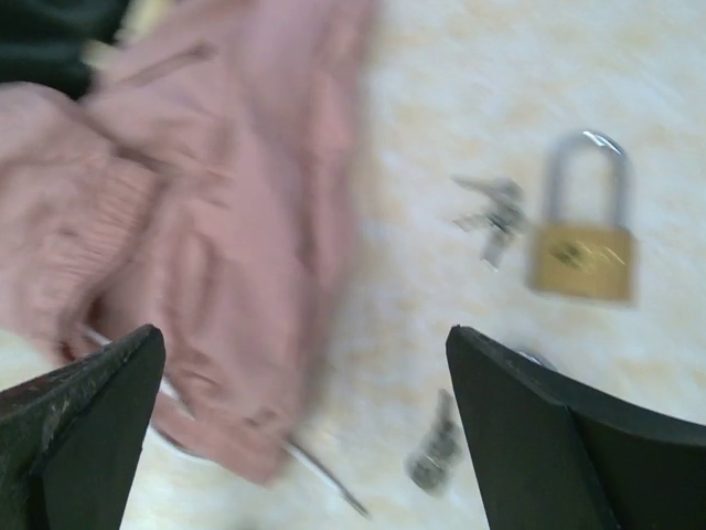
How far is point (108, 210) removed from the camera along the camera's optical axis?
0.331 meters

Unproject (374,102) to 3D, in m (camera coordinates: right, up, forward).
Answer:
(0.016, 0.128, 0.377)

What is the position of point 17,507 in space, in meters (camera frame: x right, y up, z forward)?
(-0.053, -0.039, 0.071)

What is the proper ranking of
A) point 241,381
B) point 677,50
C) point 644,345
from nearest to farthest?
point 241,381 < point 644,345 < point 677,50

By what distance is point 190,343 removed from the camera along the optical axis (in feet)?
1.038

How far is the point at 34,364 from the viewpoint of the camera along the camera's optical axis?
0.351m

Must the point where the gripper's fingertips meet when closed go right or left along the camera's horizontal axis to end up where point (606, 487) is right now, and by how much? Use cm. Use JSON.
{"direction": "right", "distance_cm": 5.2}

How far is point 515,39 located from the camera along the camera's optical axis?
377 millimetres

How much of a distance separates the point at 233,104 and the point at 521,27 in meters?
0.232

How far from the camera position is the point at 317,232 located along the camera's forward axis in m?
0.302

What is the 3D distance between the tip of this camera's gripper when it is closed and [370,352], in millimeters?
178

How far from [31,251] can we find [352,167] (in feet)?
0.801

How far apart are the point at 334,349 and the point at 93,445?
9.15 inches

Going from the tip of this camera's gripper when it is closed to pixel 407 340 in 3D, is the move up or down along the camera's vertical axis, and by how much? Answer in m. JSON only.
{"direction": "down", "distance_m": 0.029}

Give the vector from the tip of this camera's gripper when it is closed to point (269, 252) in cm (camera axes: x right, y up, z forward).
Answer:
(-3.8, 2.9, 14.4)

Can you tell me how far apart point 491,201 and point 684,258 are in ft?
0.402

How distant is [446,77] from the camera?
37.5 cm

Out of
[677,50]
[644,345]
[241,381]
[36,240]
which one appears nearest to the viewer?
[241,381]

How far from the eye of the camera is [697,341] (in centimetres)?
29.7

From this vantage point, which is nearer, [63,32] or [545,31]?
[63,32]

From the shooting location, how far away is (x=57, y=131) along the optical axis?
31.5 centimetres

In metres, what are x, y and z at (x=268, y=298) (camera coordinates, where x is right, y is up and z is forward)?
(-0.052, -0.020, 0.287)

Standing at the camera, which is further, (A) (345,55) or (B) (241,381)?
(A) (345,55)

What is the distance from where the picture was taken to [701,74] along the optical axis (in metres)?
0.348

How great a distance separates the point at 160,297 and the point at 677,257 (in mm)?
340

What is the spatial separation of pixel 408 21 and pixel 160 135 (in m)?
0.221
